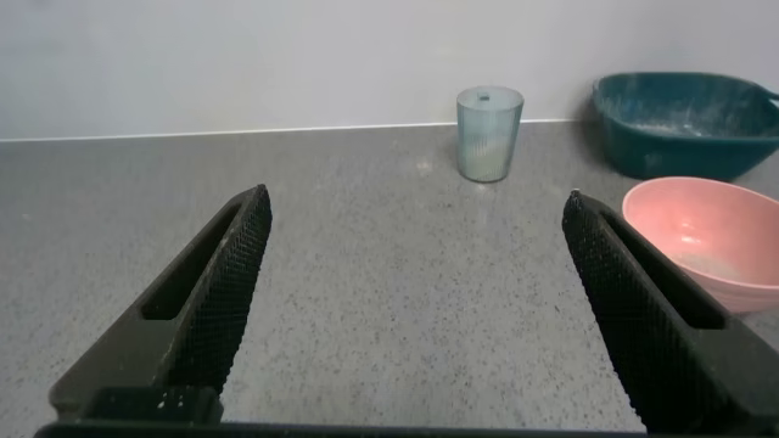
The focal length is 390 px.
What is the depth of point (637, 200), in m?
0.389
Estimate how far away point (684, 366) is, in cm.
7.0
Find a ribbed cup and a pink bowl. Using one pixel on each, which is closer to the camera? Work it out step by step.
Ribbed cup: at (496, 139), depth ≈ 49.3 cm
Pink bowl: at (707, 220), depth ≈ 39.5 cm
Compare the depths: 39.5 < 49.3
Closer to the camera: pink bowl
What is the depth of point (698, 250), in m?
0.396
